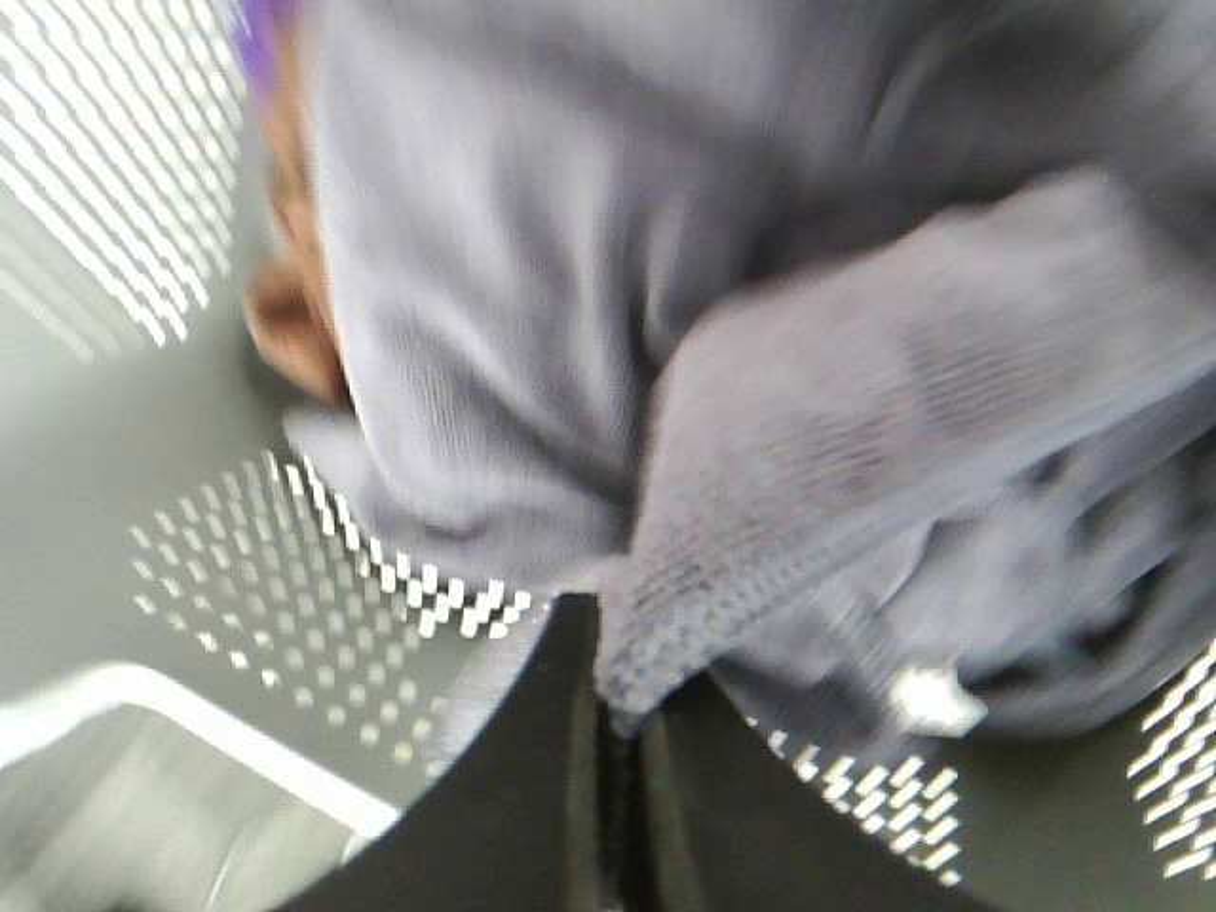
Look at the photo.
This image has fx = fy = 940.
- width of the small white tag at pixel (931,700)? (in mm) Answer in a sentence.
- Side to side, the width of the small white tag at pixel (931,700) is about 30 millimeters.
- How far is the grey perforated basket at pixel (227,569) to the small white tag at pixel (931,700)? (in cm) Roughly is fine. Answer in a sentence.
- From the grey perforated basket at pixel (227,569) to the small white tag at pixel (931,700) it is 22 centimeters.
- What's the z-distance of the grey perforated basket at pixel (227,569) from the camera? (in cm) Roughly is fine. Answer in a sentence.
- Seen from the camera, the grey perforated basket at pixel (227,569) lies at a depth of 29 centimeters.
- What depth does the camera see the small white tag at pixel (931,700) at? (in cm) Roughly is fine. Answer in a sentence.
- Measured from the camera, the small white tag at pixel (931,700) is 29 centimeters away.
